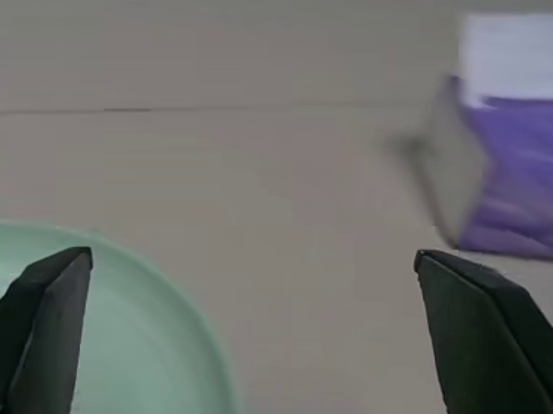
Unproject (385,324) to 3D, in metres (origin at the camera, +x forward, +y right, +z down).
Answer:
(0.278, 0.050, 0.055)

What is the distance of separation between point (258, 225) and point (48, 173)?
12.7cm

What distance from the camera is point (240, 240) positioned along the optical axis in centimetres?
30.7

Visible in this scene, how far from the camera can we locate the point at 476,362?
0.100m

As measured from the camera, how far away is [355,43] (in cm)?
55.1

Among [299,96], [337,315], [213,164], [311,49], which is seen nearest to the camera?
[337,315]

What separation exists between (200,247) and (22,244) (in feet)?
0.301

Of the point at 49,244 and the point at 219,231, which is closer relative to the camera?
the point at 49,244

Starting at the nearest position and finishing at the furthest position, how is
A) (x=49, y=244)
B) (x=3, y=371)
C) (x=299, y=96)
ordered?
(x=3, y=371) < (x=49, y=244) < (x=299, y=96)

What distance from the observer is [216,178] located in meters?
0.348

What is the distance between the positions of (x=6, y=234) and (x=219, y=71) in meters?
0.263

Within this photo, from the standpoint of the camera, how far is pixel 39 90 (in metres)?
0.398

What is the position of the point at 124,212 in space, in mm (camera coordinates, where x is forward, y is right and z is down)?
(310, -83, 3)

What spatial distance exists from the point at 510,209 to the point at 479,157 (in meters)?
0.029

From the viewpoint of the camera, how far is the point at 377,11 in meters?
0.637

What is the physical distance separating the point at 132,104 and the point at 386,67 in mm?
232

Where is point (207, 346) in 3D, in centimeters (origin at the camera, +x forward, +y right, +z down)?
(21.4, -2.6, 5.2)

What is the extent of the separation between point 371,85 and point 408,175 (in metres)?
0.127

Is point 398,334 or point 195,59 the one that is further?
point 195,59

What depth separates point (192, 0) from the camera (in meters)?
0.587

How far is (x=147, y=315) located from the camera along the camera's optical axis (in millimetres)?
221

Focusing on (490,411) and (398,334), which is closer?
(490,411)

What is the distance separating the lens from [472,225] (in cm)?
31.0
